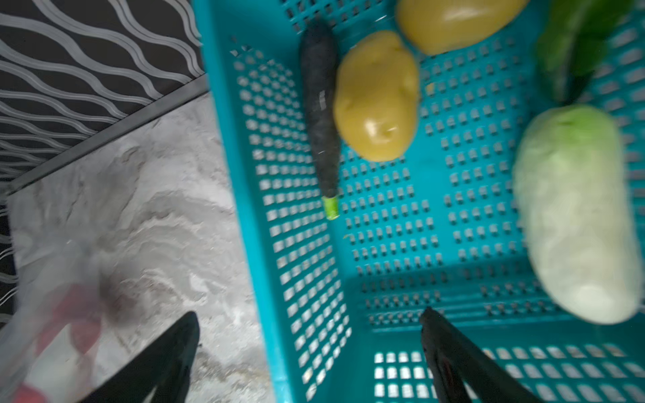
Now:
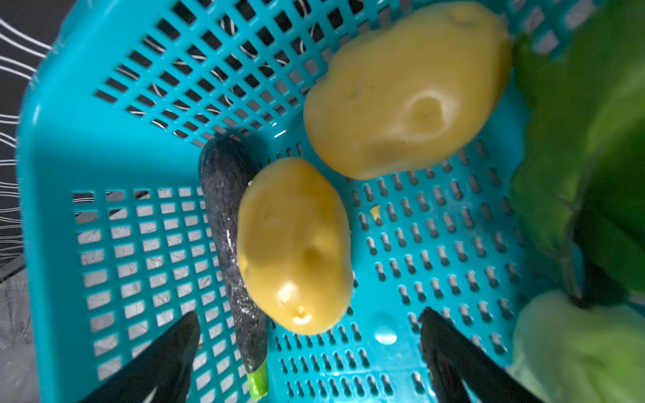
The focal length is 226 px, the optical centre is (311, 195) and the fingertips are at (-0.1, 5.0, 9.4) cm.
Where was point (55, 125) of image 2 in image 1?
out of view
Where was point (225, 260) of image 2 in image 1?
[315, 116]
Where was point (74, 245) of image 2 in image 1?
[235, 83]
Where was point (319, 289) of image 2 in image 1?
[404, 116]
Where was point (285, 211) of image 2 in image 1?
[386, 60]
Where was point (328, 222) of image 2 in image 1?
[413, 72]
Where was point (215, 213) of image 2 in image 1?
[315, 76]
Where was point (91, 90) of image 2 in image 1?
out of view
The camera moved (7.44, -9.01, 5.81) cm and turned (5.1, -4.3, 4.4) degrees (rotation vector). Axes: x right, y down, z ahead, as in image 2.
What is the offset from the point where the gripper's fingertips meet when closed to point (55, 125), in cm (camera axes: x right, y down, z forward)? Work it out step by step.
Same point in image 1: out of view, so can't triangulate
Estimated depth ≈ 11.7 cm
Right of the camera ≈ -13.3 cm
Down from the camera ≈ -3.4 cm
Offset = (right, down, depth) - fingertips = (-13.3, -3.4, 11.7) - (-0.1, 5.0, 9.4) = (-13.2, -8.4, 2.3) cm
Between the fingers? no
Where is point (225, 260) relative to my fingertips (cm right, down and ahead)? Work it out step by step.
Same point in image 1: (315, 116)
Lens distortion: small, but non-square pixels can throw off triangulation
Estimated depth ≈ 15.2 cm
Right of the camera ≈ -5.8 cm
Down from the camera ≈ 4.1 cm
Offset = (right, down, depth) - fingertips = (-5.8, 4.1, 15.2) - (-0.1, 5.0, 9.4) = (-5.7, -0.9, 5.8) cm
Between the fingers? no
